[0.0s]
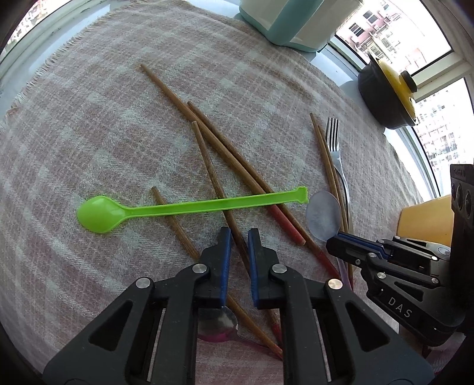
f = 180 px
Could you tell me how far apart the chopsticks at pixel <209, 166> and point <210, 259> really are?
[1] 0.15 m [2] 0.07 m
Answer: [2]
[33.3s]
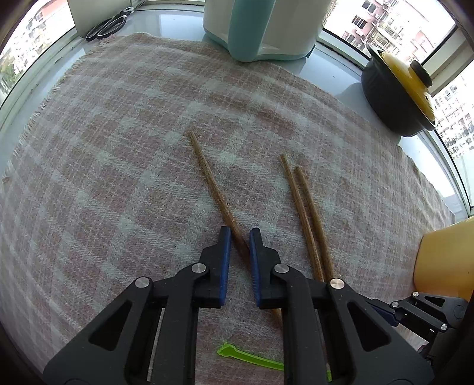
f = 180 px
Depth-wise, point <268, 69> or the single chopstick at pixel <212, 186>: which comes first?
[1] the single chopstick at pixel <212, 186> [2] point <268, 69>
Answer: [1]
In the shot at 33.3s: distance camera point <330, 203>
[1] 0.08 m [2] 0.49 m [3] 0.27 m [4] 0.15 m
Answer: [4]
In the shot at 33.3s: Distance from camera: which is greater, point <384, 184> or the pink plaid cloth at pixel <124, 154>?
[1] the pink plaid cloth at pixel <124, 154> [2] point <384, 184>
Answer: [2]
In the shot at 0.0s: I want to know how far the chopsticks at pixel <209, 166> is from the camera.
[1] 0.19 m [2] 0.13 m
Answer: [2]
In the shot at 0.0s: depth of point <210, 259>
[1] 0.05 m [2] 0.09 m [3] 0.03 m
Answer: [2]
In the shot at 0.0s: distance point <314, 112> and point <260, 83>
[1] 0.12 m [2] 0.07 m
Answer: [2]
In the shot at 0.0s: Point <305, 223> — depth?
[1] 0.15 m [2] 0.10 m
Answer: [1]
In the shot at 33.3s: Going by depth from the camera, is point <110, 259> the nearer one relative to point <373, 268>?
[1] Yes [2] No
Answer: [1]
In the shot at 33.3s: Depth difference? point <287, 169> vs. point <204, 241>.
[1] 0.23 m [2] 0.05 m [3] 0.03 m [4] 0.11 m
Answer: [3]
